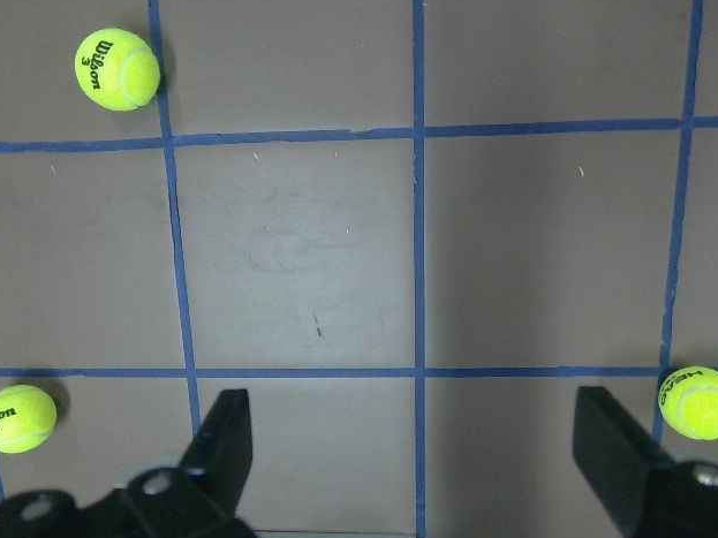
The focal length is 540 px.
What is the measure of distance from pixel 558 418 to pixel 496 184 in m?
0.249

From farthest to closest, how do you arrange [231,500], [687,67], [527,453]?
1. [527,453]
2. [687,67]
3. [231,500]

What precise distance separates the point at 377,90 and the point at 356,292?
7.59 inches

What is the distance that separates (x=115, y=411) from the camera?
592 millimetres

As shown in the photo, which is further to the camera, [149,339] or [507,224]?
[149,339]

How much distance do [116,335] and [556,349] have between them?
451mm

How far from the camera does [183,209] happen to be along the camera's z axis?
534 millimetres

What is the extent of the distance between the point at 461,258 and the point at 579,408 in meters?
0.386

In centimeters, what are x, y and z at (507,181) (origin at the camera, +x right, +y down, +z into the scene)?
(13.9, -8.2, 50.0)

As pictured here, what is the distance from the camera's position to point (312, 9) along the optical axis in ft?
1.581

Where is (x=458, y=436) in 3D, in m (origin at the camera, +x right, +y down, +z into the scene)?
(0.104, 0.175, 0.563)

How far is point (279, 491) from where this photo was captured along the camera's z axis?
59.6 cm

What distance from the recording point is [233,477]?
0.420 feet

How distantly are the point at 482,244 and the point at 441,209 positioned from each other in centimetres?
5.2

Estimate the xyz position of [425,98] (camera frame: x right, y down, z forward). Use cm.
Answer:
(6.1, -15.6, 49.0)

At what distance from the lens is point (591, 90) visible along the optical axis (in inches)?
18.73

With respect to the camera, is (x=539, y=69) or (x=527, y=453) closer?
(x=539, y=69)

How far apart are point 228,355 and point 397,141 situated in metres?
0.277

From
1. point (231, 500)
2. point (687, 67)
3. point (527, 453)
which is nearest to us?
point (231, 500)

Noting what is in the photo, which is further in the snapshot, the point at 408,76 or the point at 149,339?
the point at 149,339

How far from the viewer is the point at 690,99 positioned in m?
0.470

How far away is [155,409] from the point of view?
23.11 inches

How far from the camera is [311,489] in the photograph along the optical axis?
592 millimetres
